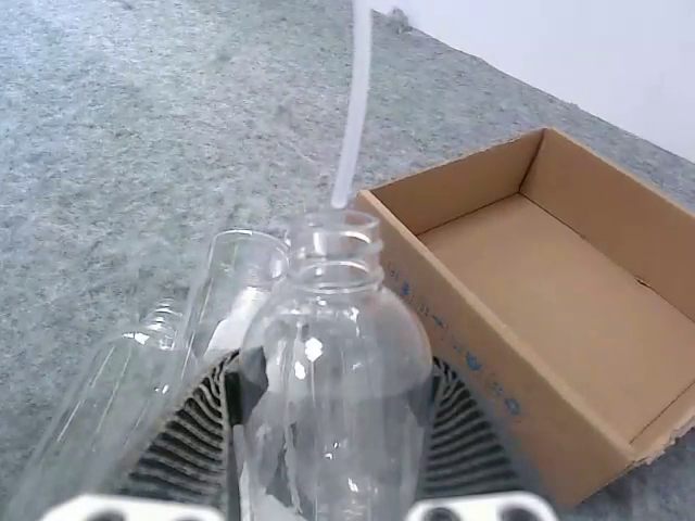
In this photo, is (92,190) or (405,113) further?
(405,113)

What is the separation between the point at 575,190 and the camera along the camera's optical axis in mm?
313

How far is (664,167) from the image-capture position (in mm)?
409

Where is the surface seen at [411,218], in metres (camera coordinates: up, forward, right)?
(0.026, 0.293, 0.032)

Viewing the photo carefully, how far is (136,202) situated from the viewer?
0.986ft

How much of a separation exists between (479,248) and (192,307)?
0.575 feet

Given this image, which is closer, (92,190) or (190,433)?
(190,433)

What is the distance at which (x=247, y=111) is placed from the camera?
40.5 centimetres

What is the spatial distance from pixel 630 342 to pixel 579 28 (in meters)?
0.30

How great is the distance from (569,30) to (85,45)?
43.6cm

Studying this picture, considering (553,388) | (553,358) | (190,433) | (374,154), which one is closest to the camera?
(190,433)

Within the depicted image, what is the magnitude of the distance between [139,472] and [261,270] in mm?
190

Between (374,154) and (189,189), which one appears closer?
(189,189)

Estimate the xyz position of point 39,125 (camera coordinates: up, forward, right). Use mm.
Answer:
(96, 346, -224)

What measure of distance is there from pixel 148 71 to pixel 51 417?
12.88 inches

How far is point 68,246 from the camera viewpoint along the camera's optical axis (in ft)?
0.88

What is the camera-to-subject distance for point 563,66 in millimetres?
458

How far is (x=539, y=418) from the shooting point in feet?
0.64

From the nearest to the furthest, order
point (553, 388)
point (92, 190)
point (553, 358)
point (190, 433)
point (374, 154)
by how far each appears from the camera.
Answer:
point (190, 433) → point (553, 388) → point (553, 358) → point (92, 190) → point (374, 154)

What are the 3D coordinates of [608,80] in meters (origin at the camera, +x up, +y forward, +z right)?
(0.160, 0.434, 0.221)

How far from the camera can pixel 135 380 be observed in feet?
0.70

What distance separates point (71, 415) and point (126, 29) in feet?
1.37

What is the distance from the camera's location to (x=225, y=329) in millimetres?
240
